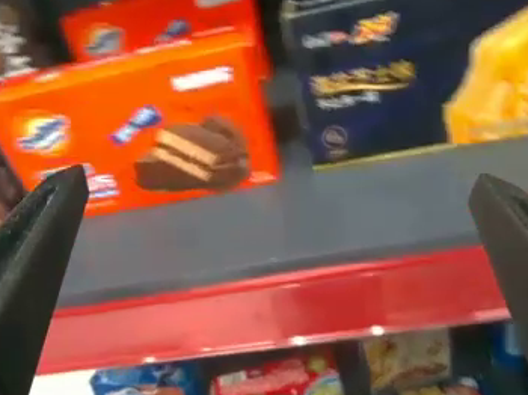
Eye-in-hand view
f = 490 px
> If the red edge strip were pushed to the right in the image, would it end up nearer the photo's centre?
No
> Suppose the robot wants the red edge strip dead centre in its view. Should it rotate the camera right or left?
Right
